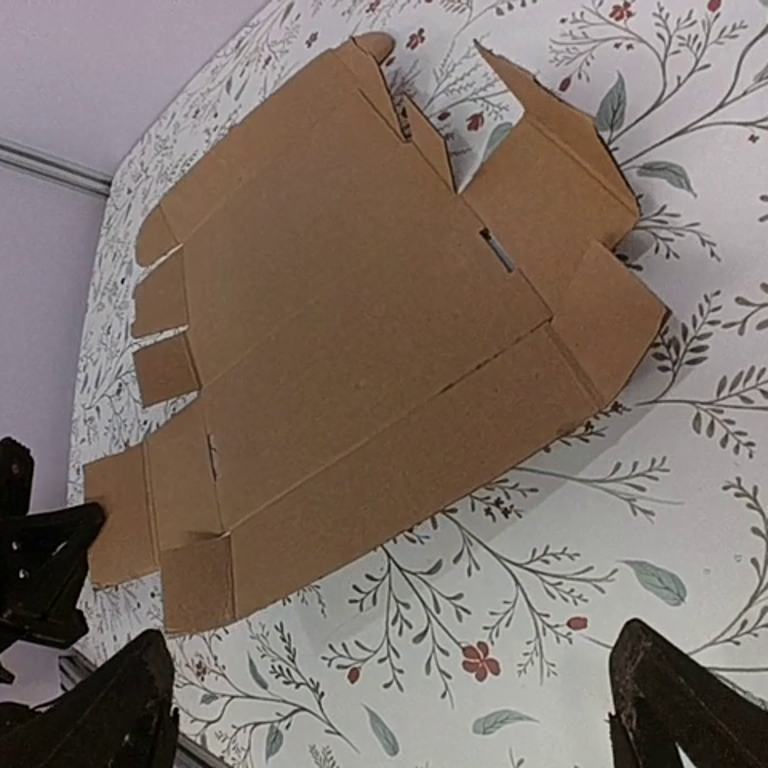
Input: What's the remaining forward stroke to the floral cloth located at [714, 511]?
Output: 6.1 cm
Input: Identify whether the floral cloth is left or right of the gripper in the image.
Output: Right
Input: Along the approach direction, how far must the gripper still advance to reach the cardboard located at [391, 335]?
Output: 16.7 cm
